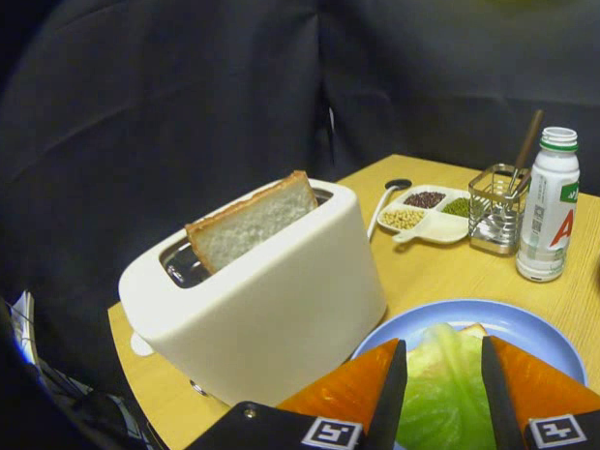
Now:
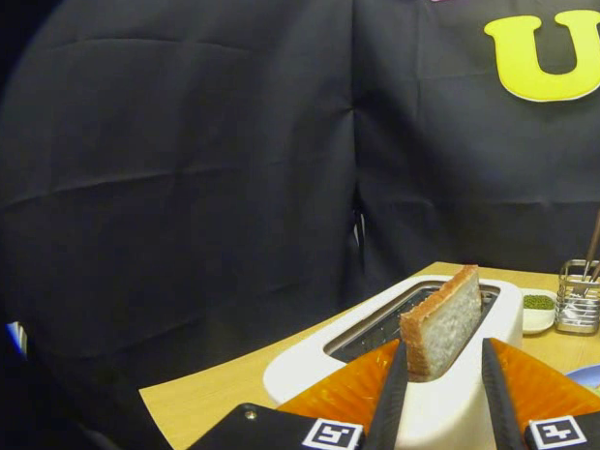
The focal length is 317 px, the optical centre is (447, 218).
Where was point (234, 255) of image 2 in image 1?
[200, 164]
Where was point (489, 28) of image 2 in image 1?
out of view
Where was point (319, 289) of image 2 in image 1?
hidden
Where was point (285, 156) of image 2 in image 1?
[245, 65]
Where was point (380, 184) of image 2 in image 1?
[342, 82]
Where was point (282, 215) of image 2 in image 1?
[243, 121]
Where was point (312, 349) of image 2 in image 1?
[161, 247]
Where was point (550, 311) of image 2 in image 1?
[468, 219]
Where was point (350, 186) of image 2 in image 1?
[314, 86]
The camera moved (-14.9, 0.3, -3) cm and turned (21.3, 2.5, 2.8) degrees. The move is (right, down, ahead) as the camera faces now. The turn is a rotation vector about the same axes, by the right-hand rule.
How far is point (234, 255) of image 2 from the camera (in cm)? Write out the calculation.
Match in image 1: (200, 164)
Lens distortion: too large to triangulate
Depth ≈ 61.4 cm
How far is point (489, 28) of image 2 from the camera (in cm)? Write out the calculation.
Match in image 1: out of view, so can't triangulate
Depth ≈ 67.8 cm
